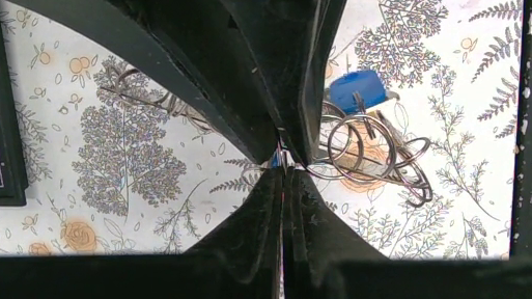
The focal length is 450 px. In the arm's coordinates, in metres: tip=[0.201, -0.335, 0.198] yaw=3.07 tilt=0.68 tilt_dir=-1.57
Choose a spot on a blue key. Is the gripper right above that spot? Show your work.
Blue key: at (355, 90)
Going straight down, the gripper lands at: (305, 101)
Error right in the image ~ 0.035 m
Error up in the image ~ 0.009 m
Image right, in the arm's axes = (cos(yaw), sin(yaw)) = (cos(3.07), sin(3.07)) = (-0.997, 0.072)
Image up, in the arm's axes = (-sin(yaw), cos(yaw)) = (-0.072, -0.997)
Move = error right * image right + error up * image up = 0.035 * (-0.997, 0.072) + 0.009 * (-0.072, -0.997) = (-0.036, -0.006) m
New position = tip + move = (0.201, -0.335) + (-0.036, -0.006) = (0.165, -0.341) m
Distance to move = sqrt((-0.036)**2 + (-0.006)**2) = 0.036 m
Lined up (within 0.02 m)? 0.036 >= 0.02, so no
